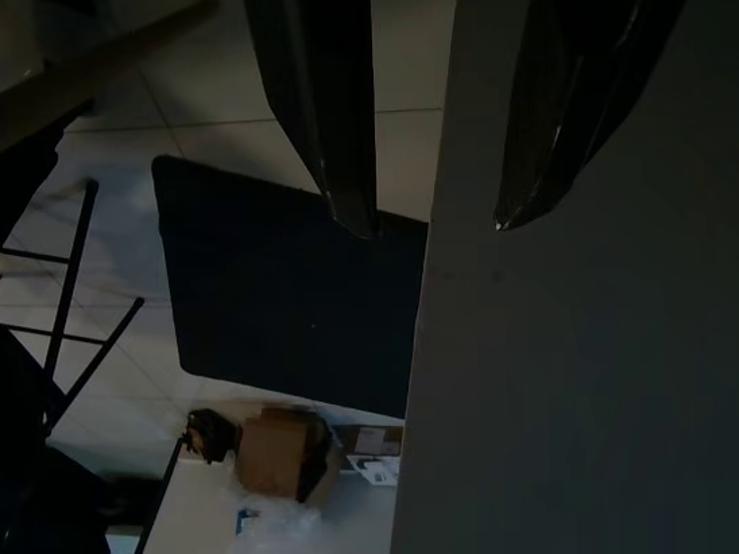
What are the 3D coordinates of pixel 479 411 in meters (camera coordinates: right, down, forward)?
(0.044, 0.054, 0.212)

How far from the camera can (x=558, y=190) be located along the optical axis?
8.7cm

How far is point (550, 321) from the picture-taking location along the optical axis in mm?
233

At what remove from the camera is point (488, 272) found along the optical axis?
253 mm

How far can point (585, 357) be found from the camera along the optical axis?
0.220 m

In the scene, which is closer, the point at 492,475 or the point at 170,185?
the point at 492,475

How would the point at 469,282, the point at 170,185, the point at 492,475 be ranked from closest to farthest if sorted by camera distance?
1. the point at 492,475
2. the point at 469,282
3. the point at 170,185

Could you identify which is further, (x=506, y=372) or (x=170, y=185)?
(x=170, y=185)

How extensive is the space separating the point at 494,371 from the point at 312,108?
173 millimetres

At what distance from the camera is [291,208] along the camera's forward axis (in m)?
1.055

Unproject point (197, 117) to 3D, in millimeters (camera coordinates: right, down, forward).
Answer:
(-295, -275, 937)

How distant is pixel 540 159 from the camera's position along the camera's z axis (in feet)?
0.270

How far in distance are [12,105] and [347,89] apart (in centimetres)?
56.4

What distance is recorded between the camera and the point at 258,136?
0.949m

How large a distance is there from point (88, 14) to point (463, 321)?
82.5 centimetres

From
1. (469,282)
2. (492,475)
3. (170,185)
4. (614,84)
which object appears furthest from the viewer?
(170,185)

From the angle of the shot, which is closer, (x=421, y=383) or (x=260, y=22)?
(x=260, y=22)

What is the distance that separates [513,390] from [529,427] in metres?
0.017

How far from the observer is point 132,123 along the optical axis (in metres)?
0.954

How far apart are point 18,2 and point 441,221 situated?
87.4cm

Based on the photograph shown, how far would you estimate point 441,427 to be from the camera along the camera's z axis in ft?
0.687

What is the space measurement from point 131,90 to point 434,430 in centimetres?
89.5

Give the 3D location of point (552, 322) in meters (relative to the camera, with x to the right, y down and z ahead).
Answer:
(0.081, 0.020, 0.233)
